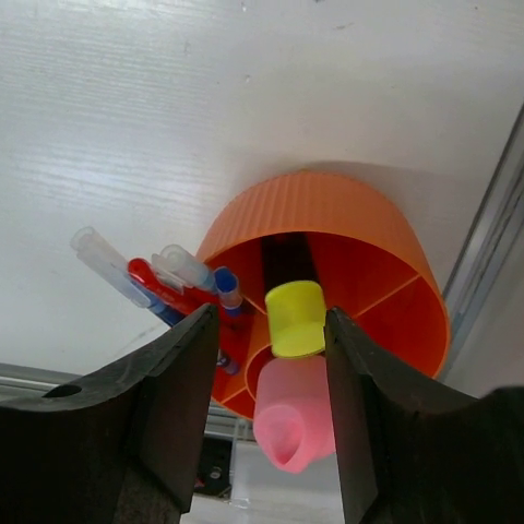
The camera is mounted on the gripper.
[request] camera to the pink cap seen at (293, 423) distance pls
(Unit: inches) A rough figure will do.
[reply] The depth is 7 inches.
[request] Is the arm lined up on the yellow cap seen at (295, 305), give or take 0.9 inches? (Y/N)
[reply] N
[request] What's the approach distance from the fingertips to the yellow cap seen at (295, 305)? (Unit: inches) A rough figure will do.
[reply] Approximately 1 inch.
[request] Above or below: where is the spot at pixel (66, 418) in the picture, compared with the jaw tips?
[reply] In the picture, the spot at pixel (66, 418) is below the jaw tips.
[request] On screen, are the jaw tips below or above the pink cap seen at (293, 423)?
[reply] In the camera image, the jaw tips are above the pink cap seen at (293, 423).
